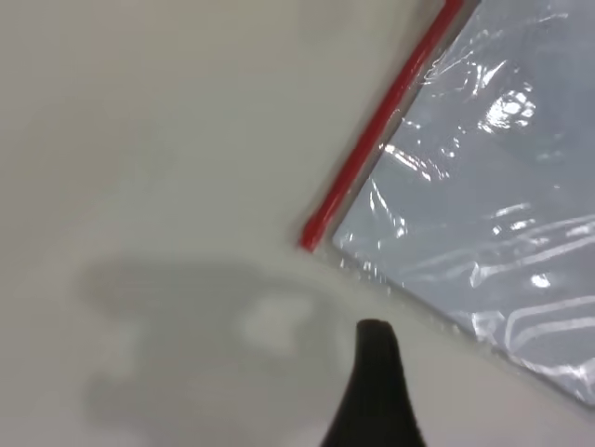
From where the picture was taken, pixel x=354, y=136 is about 13.6 inches away.
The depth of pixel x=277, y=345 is 12.8 inches.
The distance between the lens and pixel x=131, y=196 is 12.6 inches.
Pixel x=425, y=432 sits 13.3 inches from the camera.
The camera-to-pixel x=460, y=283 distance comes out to 13.7 inches.
